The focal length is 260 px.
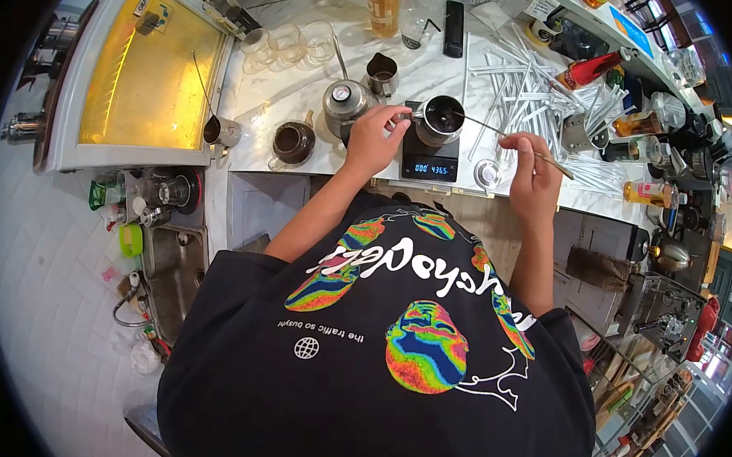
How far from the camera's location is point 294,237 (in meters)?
0.37

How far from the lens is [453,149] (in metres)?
0.53

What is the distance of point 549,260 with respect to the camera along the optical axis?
0.29 metres

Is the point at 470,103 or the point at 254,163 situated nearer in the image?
the point at 470,103

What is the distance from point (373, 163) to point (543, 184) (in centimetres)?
25.4

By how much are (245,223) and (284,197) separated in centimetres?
28.4

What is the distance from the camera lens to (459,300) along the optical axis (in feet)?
0.79

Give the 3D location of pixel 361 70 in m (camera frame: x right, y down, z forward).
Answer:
(-0.015, -0.387, 0.539)

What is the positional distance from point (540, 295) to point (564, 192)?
1.389 feet

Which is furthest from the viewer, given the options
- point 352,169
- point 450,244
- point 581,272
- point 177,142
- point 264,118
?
point 581,272

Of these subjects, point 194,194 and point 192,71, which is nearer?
point 192,71

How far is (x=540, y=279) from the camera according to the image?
298 millimetres

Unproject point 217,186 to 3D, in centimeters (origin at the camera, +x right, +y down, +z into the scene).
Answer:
(-42.2, -12.1, 62.6)

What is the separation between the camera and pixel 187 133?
1.591 feet

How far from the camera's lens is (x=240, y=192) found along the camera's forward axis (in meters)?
0.70

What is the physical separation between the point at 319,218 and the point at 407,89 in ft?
1.31

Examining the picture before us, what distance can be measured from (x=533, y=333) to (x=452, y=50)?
634mm

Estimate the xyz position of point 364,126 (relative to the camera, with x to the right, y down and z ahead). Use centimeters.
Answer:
(-0.4, -16.3, 38.3)

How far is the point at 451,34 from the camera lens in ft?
1.59

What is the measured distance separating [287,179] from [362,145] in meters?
0.71

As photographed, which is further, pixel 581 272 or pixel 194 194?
pixel 581 272

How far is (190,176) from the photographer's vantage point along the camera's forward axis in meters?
0.59

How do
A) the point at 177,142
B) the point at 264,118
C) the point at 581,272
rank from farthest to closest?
the point at 581,272 > the point at 264,118 > the point at 177,142
